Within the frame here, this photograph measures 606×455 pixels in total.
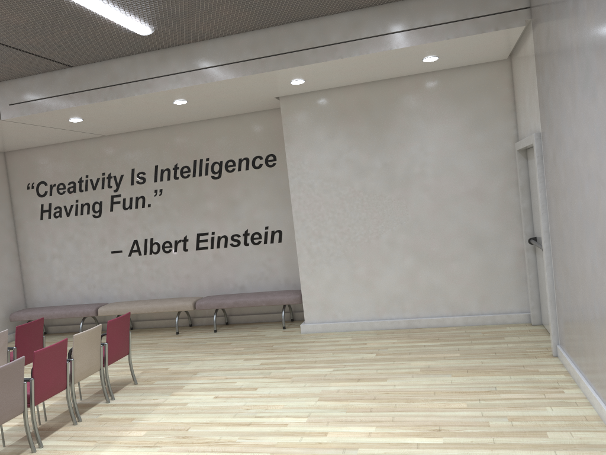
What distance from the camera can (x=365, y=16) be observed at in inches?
228

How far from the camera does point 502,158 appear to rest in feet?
23.0

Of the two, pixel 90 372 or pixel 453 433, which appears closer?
pixel 453 433

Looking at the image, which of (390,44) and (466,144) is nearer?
(390,44)

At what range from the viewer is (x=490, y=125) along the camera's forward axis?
701 centimetres

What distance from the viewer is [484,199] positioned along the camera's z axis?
23.3ft

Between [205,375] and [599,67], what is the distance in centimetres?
514

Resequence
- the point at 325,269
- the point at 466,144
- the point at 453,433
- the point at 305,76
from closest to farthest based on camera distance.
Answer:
the point at 453,433, the point at 305,76, the point at 466,144, the point at 325,269

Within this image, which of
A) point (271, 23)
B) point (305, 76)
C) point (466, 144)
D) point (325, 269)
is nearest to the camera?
point (271, 23)

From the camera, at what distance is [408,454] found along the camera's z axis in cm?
393

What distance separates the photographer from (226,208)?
894 cm

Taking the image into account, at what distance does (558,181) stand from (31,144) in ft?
28.3

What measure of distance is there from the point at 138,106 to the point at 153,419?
164 inches

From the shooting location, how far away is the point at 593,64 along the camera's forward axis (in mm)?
3569

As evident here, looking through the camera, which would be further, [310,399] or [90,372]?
[90,372]

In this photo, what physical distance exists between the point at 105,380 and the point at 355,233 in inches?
151

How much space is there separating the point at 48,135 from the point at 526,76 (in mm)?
7296

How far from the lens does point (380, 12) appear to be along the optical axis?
18.9 ft

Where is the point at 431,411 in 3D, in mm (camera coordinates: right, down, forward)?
(1132, 1619, 4636)

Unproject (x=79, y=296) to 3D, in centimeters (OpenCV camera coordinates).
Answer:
(-417, 128, 980)

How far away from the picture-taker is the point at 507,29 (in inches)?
216

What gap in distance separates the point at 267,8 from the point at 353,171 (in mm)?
2734

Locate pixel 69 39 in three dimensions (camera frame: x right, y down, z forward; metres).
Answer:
(-2.56, -2.06, 5.75)
